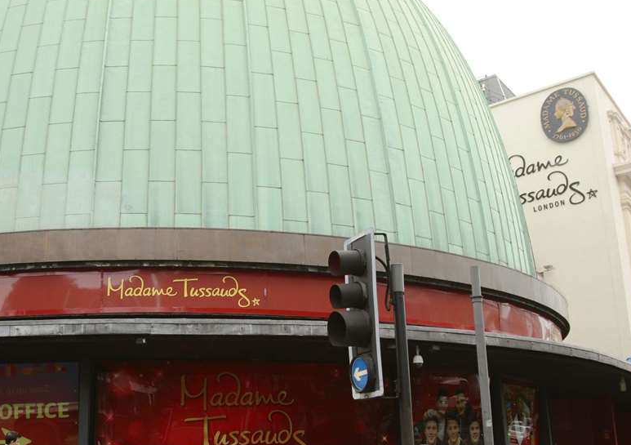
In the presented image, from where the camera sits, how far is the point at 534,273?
69.7 feet

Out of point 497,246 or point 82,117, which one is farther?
point 497,246

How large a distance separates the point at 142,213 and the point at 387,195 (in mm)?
5434

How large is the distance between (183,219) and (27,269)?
10.6ft

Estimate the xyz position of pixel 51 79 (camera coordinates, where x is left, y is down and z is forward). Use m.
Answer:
(5.77, -3.13, 15.99)

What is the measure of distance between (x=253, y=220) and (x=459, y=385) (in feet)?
18.3

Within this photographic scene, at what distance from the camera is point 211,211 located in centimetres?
1513

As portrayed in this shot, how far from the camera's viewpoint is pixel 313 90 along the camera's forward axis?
17205 millimetres

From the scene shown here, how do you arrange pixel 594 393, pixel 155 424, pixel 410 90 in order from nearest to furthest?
pixel 155 424, pixel 410 90, pixel 594 393

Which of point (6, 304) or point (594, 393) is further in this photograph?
point (594, 393)

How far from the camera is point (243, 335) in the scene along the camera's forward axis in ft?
40.6

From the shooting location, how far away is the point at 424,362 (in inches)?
615

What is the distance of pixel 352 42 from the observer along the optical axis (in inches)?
736

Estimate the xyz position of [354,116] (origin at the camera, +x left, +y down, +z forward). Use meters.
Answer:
(-0.82, -2.37, 17.43)

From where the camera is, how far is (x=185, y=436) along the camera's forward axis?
13.3 m

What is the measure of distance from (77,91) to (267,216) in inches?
194

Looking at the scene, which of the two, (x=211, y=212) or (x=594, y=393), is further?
(x=594, y=393)

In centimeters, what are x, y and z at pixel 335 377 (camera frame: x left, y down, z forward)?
(-38, 302, 1464)

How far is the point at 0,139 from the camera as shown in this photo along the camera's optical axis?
15324mm

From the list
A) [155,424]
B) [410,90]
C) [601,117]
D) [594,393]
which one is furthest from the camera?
[601,117]

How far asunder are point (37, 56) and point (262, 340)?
850 cm

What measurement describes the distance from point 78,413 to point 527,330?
37.1 feet

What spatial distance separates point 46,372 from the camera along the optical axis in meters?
13.4
